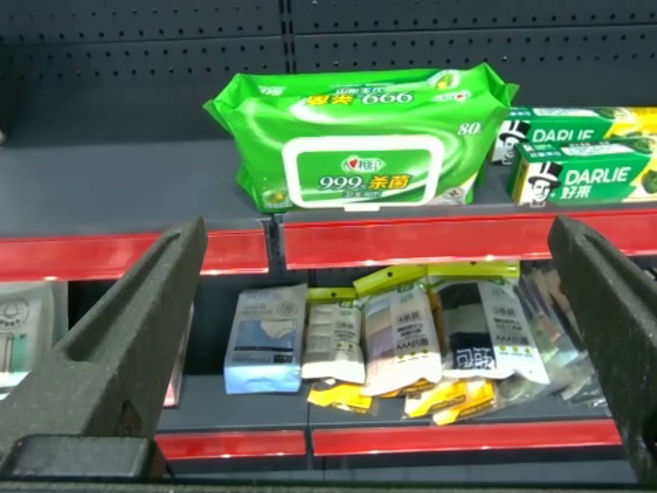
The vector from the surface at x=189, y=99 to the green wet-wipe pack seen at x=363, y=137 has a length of 33.0 centimeters.
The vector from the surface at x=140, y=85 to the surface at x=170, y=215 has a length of 28.6 centimeters.
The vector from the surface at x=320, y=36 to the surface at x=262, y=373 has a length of 49.0 centimeters.
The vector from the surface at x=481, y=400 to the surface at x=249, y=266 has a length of 44.4 centimeters.
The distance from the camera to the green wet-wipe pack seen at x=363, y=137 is 30.9 centimeters.
